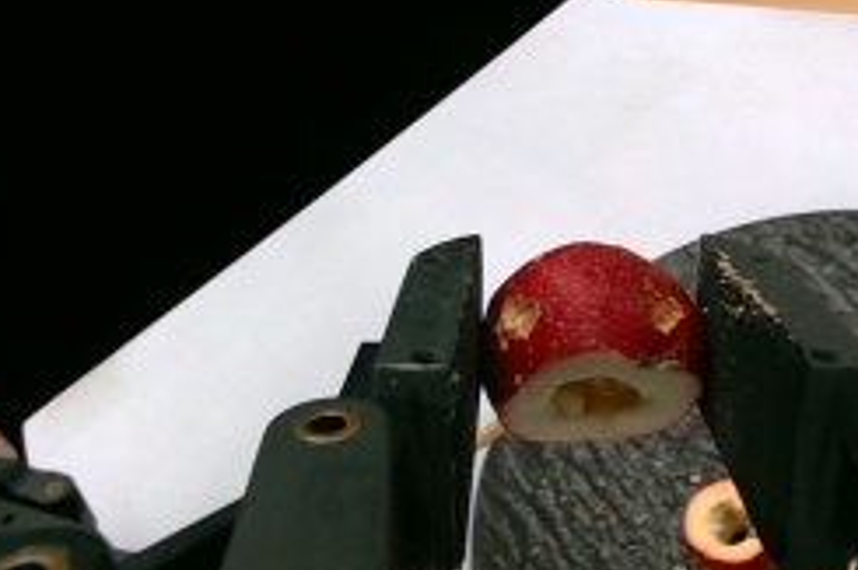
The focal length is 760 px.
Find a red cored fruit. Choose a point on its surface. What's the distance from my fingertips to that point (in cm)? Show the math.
Where the fingertips would meet: at (584, 274), depth ~ 11.2 cm
Red cored fruit: at (590, 316), depth ~ 8.7 cm
Ahead = object depth - fingertip depth = 8.7 - 11.2 = -2.5 cm
Right of the fingertips ~ -0.1 cm
Down from the fingertips ~ 0.3 cm
Distance = sqrt(ahead**2 + right**2 + down**2) = sqrt((-2.5)**2 + (-0.1)**2 + 0.3**2) = 2.5 cm
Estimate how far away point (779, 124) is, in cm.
38.0
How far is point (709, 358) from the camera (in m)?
0.09
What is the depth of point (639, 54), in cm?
49.9
